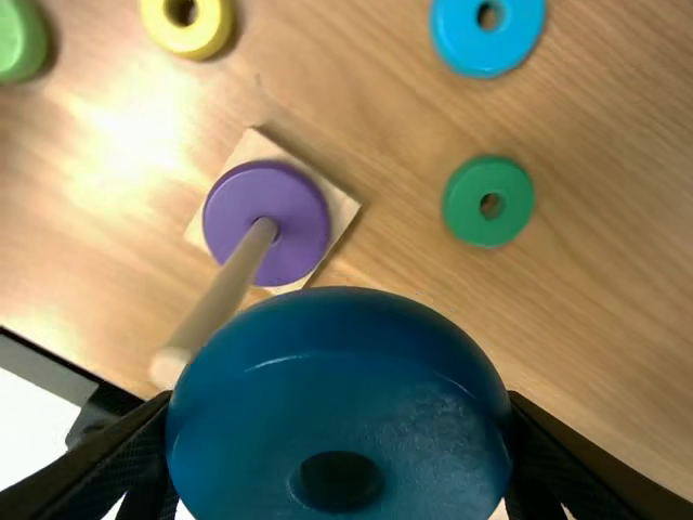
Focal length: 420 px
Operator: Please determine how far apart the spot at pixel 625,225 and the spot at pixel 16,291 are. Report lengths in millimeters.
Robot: 439 mm
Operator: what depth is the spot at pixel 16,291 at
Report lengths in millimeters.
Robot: 306 mm
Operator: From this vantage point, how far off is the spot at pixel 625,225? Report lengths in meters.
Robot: 0.289 m
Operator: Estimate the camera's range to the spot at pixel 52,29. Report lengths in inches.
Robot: 9.8 in
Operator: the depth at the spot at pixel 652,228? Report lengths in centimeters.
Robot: 29.0 cm
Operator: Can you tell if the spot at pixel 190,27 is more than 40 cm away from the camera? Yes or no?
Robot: no
